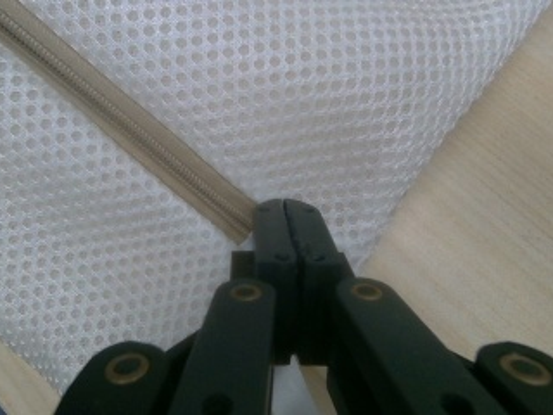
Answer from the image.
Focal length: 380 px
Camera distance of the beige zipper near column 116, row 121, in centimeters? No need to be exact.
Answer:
11
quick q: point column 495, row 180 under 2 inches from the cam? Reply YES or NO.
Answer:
NO.
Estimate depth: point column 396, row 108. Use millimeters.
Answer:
115
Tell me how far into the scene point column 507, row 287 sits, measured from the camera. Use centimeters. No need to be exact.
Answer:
12
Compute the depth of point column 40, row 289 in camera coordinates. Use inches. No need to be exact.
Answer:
4
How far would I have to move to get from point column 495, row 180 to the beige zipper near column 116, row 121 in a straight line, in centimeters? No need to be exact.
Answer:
12
